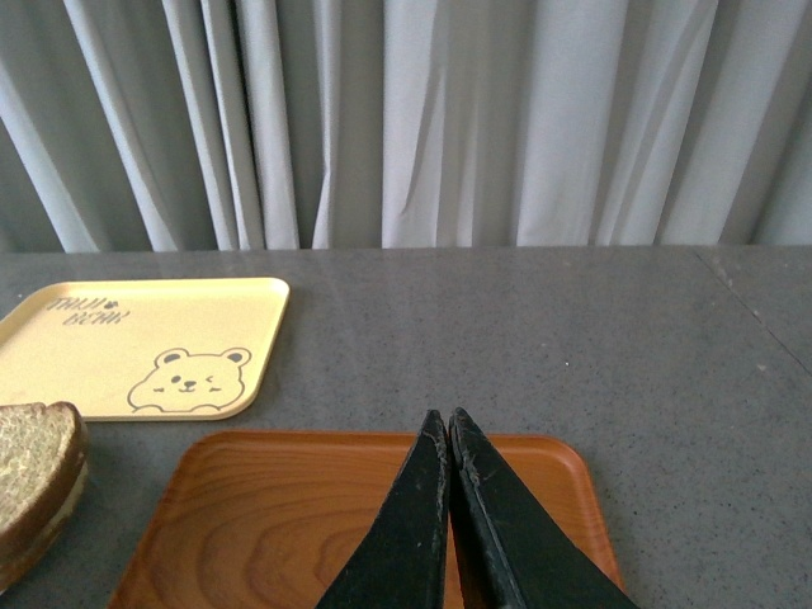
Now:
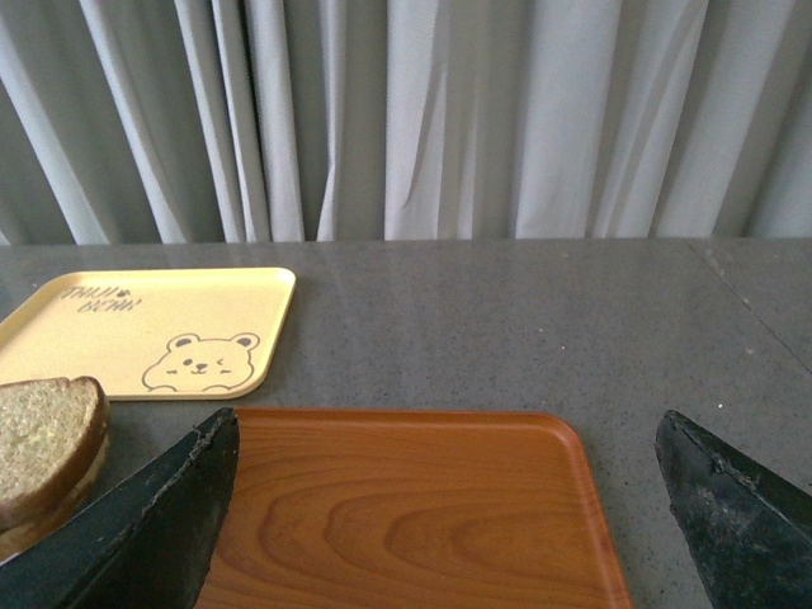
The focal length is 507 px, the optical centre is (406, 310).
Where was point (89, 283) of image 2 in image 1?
[76, 294]
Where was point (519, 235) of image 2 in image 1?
[520, 243]
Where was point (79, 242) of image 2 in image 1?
[67, 250]
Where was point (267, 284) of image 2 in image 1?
[259, 295]
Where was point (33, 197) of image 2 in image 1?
[20, 203]
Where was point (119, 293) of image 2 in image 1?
[107, 305]
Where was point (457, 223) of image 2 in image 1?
[457, 231]
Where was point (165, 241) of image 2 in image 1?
[156, 249]
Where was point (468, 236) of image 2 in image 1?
[468, 244]
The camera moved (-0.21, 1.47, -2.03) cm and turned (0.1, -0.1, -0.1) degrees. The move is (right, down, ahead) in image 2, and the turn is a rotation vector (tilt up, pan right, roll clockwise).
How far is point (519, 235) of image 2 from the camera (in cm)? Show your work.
In image 1: (520, 243)
Lens distortion: small
Corrected for the turn = (520, 243) rotated by (-0.1, 0.1, 0.1) degrees = (521, 244)
Disparity in y = 244 - 235 = 9 px, too small to triangulate
Depth by eye ≈ 70.9 cm
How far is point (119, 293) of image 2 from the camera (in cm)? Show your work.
In image 1: (107, 305)
Lens distortion: small
Corrected for the turn = (107, 305) rotated by (-0.1, 0.1, 0.1) degrees = (108, 305)
Disparity in y = 305 - 293 = 12 px
Pixels from centre = 305 - 310 = -5 px
Depth = (focal length · move down - pixels from centre · move ahead) / disparity = (507 · 1.47 - (-5) · (-2.03)) / 12 = (745.29 - 10.15) / 12 = 735.14 / 12 = 61.3 cm
